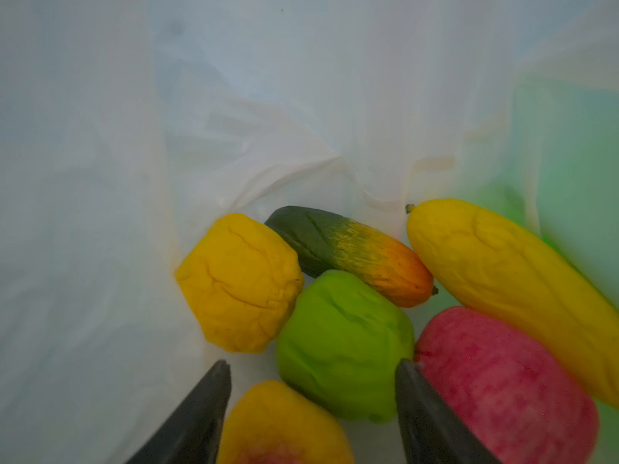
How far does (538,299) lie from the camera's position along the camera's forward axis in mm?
136

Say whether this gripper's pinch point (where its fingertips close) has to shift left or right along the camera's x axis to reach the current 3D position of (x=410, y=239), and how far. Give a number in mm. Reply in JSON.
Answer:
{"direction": "right", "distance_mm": 68}

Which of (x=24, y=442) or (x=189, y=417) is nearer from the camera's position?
(x=189, y=417)

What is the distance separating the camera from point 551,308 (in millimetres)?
134

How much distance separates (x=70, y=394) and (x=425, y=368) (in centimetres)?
22.8

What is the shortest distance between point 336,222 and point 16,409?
0.241 m

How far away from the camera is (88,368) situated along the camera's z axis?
0.620ft

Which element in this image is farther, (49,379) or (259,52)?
(259,52)

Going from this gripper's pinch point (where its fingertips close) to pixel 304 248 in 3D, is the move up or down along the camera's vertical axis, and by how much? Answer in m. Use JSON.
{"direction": "up", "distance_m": 0.038}

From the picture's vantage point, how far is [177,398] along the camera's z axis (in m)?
0.176

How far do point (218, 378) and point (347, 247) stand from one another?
10.9cm

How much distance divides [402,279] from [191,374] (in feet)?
0.517

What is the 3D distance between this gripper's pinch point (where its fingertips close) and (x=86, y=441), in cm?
16.8

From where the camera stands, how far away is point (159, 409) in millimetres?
172

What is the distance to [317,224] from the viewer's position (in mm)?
181

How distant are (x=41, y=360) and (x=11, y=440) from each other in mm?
44

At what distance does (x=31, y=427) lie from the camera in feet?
0.551

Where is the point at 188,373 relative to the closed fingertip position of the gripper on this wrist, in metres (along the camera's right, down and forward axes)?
(-0.084, 0.045, 0.089)

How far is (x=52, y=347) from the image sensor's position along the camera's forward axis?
199 millimetres

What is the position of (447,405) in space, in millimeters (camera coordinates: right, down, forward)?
(38, 45, 72)

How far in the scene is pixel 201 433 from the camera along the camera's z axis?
0.073 metres

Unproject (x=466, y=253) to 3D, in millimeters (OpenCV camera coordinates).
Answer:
(91, 12, 150)

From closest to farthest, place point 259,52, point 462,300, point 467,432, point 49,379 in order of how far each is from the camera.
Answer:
point 467,432 < point 462,300 < point 49,379 < point 259,52

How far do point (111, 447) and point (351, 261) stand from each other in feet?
0.590

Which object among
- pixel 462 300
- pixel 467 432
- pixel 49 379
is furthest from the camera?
pixel 49 379

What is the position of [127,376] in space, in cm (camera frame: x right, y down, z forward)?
(-12.7, 9.5, 18.5)
